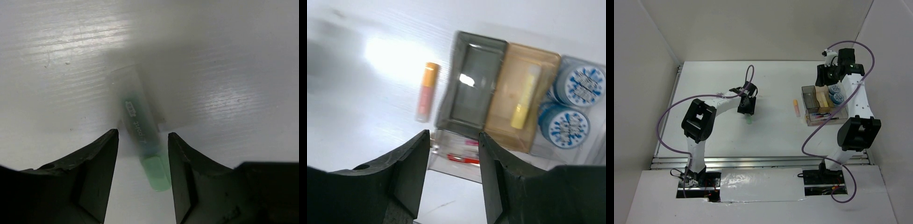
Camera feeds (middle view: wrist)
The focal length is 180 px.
Let me know whether the orange highlighter seen at (425,91) exceeds 7 cm in width. True or false? False
What's the end-to-end length of the orange highlighter seen at (425,91) (cm)? A rough figure will do. Leave out the unit. 12
Compute the depth of the orange highlighter seen at (425,91) in camera coordinates. Use cm. A rough figure will do. Leave out the unit. 35
What depth does the camera see the yellow highlighter seen at (523,105) at (cm)? A rough figure will do. Leave out the unit. 33
How far would I have to move to get from the yellow highlighter seen at (523,105) to the orange highlighter seen at (425,91) in a straight line (cm)? A rough figure will do. Leave out the unit. 18
